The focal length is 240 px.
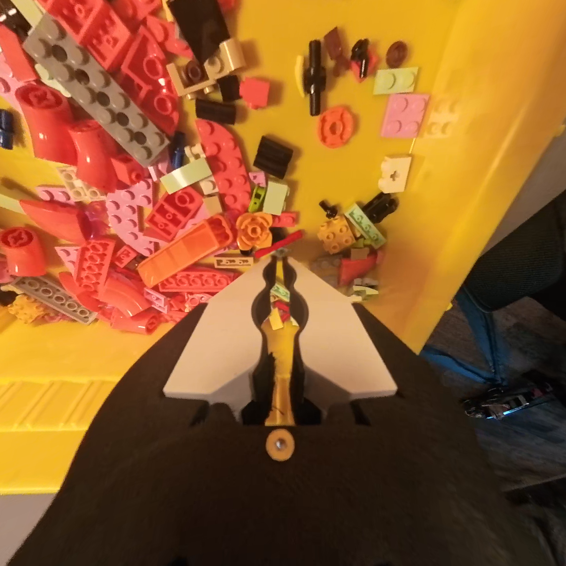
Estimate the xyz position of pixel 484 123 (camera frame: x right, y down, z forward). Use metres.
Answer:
(0.069, -0.055, 0.081)

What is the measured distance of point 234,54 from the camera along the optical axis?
89 millimetres

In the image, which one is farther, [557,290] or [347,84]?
[557,290]

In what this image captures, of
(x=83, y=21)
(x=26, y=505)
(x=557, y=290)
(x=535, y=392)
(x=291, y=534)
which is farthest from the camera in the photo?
(x=535, y=392)

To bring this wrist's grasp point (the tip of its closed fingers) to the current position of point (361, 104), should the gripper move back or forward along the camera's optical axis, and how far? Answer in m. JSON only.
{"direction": "back", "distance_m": 0.046}

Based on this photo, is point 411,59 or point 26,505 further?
point 26,505

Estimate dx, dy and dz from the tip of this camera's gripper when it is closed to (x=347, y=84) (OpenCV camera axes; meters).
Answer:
(0.027, -0.070, -0.051)

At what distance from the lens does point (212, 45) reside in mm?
89

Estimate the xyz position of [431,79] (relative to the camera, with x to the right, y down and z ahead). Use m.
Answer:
(0.063, -0.086, 0.101)

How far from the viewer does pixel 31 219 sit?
12.5 cm

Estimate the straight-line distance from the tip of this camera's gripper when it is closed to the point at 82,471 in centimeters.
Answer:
12.4

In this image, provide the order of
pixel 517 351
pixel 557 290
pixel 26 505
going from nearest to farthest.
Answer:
pixel 557 290, pixel 26 505, pixel 517 351

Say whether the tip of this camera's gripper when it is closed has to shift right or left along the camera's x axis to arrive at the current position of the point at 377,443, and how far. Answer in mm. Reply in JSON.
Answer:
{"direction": "right", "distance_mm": 20}

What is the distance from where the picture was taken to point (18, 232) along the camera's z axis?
13.2 cm

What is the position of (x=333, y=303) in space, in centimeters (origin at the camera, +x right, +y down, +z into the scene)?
(2.0, 0.8, 9.6)

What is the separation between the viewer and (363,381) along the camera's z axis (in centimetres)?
6.7

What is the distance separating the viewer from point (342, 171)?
0.122 metres

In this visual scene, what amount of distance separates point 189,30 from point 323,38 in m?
0.049

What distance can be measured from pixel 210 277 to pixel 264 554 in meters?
0.129

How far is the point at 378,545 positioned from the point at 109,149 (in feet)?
0.494

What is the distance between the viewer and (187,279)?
0.150 metres

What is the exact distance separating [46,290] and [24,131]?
0.326 ft

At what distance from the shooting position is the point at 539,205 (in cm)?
13.8

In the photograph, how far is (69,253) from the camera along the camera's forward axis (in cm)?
14.3

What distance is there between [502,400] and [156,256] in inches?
90.19

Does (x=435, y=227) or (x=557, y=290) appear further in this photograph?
(x=557, y=290)

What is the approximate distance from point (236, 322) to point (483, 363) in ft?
6.181
